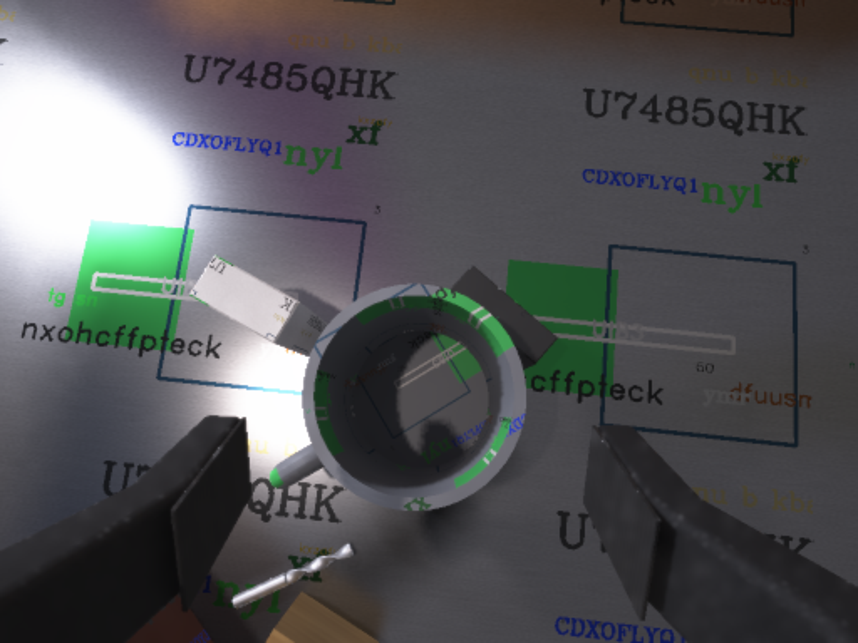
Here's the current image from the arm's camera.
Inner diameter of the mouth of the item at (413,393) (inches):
3.0
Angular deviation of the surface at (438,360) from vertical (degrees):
90
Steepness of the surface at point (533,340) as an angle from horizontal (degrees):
0
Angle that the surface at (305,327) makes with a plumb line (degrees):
0
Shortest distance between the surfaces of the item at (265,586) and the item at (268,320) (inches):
3.8
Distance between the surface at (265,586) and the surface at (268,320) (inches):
5.5
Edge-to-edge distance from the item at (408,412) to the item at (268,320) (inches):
0.7
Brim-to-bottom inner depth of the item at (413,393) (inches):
3.3
